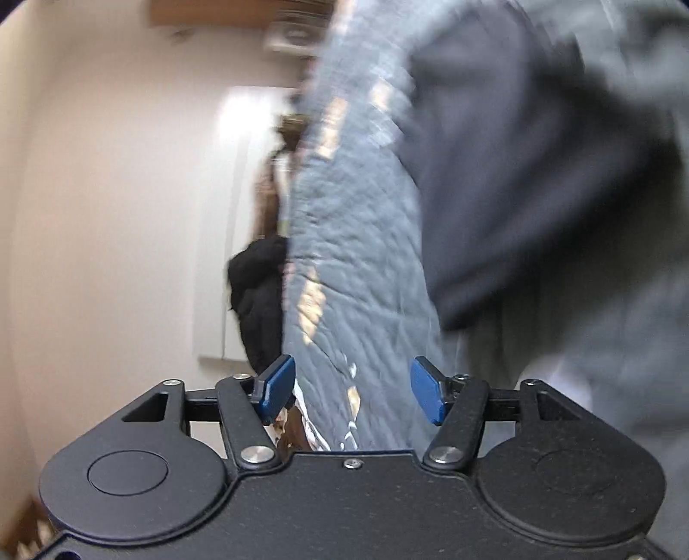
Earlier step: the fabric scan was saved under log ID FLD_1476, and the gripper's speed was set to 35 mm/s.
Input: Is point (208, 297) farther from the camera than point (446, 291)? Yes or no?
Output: Yes.
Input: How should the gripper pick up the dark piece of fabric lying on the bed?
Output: Pinch a raised fold gently and lift slowly so it doesn't drag the bedding along.
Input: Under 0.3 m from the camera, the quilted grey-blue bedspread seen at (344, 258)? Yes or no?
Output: No.
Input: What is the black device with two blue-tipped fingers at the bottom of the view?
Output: A robot gripper
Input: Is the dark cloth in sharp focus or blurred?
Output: Blurred
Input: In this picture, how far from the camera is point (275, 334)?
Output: 1.41 m.
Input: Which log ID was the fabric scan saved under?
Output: FLD_1476
